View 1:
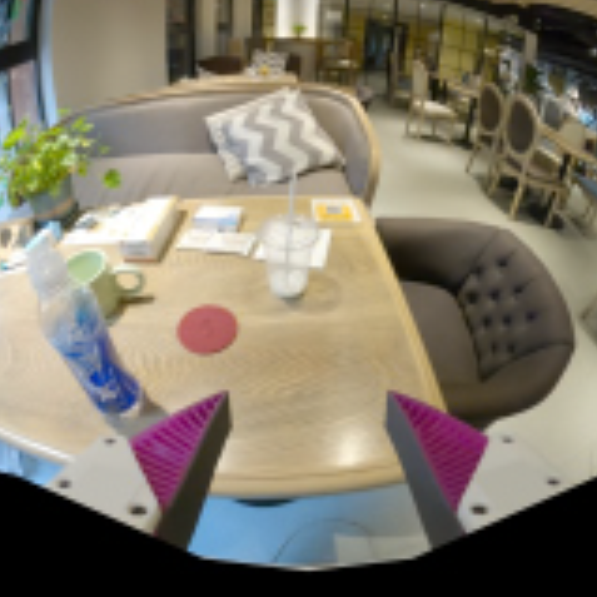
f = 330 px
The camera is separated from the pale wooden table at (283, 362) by 43.1 centimeters.
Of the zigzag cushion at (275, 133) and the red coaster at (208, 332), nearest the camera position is the red coaster.
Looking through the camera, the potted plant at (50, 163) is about 51.5 centimeters away.
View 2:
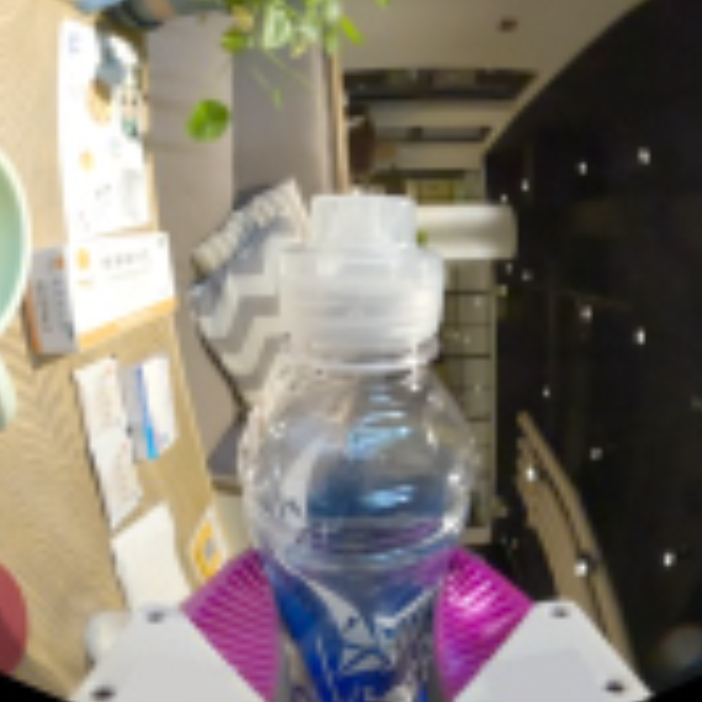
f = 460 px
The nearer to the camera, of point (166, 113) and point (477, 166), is point (166, 113).
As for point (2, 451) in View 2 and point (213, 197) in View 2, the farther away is point (213, 197) in View 2.
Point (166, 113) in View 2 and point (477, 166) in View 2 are 458.1 centimeters apart.
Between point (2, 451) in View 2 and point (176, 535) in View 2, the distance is 26.2 centimeters.
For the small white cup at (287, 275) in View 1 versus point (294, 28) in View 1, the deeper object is point (294, 28) in View 1.
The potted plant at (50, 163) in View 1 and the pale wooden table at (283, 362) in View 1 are 65.2 centimeters apart.
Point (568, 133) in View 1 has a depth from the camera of 163.5 centimeters.
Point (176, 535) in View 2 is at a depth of 44.8 centimeters.
